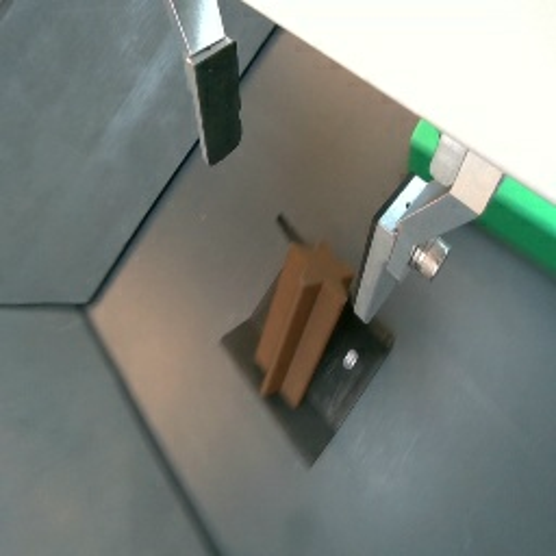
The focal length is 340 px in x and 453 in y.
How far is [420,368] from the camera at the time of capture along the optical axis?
0.998ft

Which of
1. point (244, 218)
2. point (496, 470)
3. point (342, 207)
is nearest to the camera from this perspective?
point (496, 470)

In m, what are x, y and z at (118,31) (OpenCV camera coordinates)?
(-0.168, -0.203, 0.369)

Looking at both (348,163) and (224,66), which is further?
(348,163)

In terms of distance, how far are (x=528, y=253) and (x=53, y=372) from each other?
0.482m

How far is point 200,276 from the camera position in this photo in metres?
0.387

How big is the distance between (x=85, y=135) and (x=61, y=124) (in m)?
0.025

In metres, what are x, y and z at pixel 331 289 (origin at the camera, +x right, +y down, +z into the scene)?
(0.042, 0.006, 0.241)

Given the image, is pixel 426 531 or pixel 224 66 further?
pixel 426 531

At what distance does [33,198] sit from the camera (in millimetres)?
382

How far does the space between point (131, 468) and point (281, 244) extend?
232 millimetres

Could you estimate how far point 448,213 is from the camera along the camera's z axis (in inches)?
3.83

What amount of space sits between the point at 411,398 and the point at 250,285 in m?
0.178

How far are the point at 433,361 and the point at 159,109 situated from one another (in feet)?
1.165

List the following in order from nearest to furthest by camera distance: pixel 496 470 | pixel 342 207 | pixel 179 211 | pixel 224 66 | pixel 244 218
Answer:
pixel 224 66
pixel 496 470
pixel 342 207
pixel 244 218
pixel 179 211

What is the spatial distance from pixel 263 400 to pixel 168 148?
252 mm

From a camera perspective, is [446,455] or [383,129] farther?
[383,129]

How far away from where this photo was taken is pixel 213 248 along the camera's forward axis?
1.273 feet

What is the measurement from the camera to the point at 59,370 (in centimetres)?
37.8

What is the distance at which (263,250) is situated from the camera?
0.369 m

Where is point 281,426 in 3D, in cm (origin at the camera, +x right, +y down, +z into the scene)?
(0.8, 9.8, 29.5)

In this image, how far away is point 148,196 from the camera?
412 millimetres

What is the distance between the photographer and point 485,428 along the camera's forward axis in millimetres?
281
